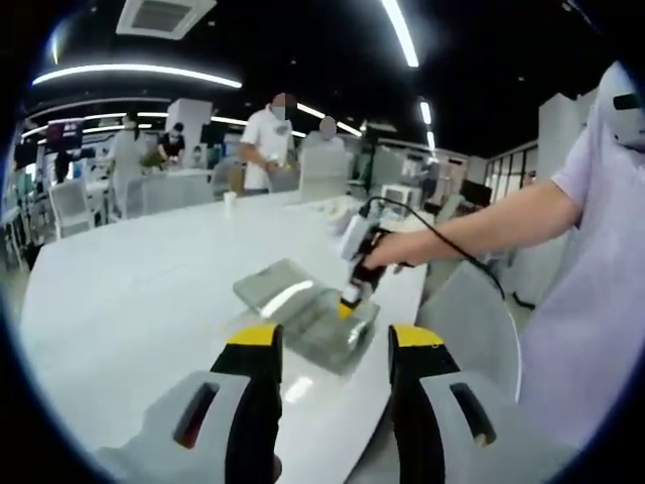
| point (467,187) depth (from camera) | 294.2 cm |
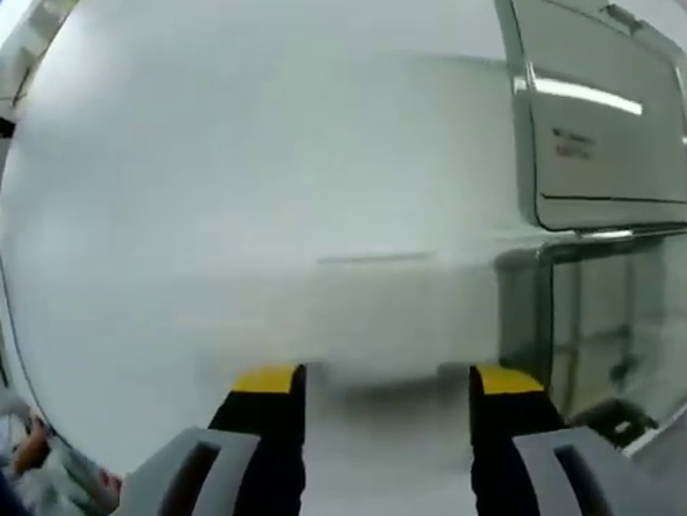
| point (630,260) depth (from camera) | 11.3 cm |
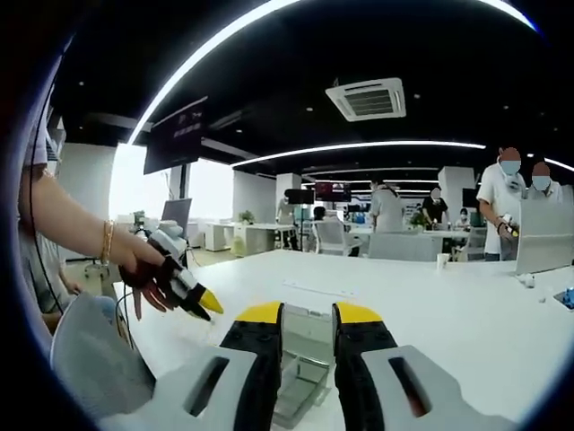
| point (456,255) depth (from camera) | 210.8 cm |
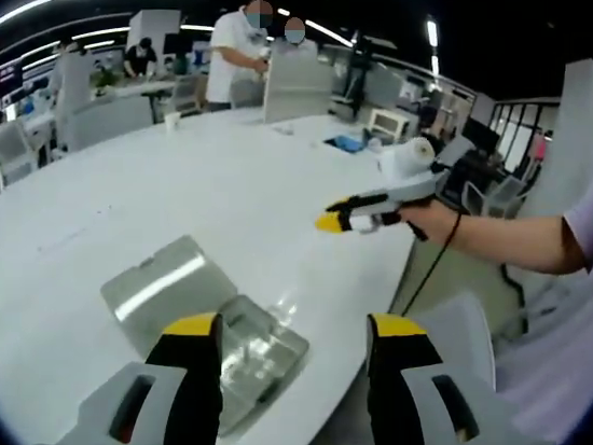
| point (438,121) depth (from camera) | 400.0 cm |
